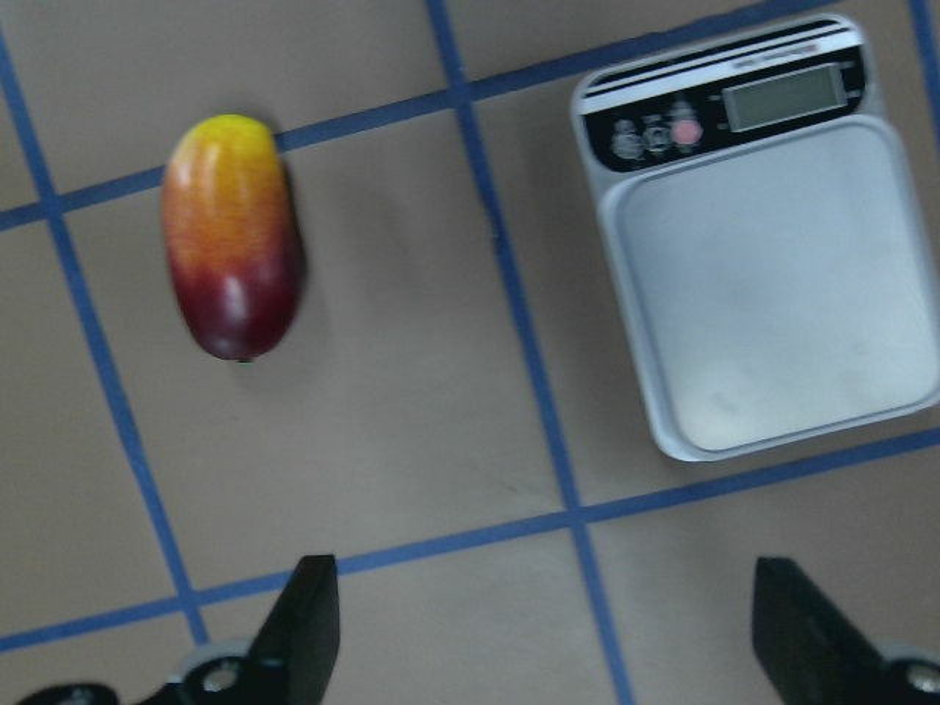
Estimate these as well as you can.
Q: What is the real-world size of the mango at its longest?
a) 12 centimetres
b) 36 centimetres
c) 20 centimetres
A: a
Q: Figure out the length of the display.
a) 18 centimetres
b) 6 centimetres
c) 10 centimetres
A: b
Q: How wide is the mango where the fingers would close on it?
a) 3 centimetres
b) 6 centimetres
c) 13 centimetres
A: b
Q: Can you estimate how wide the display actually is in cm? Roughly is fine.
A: 2 centimetres
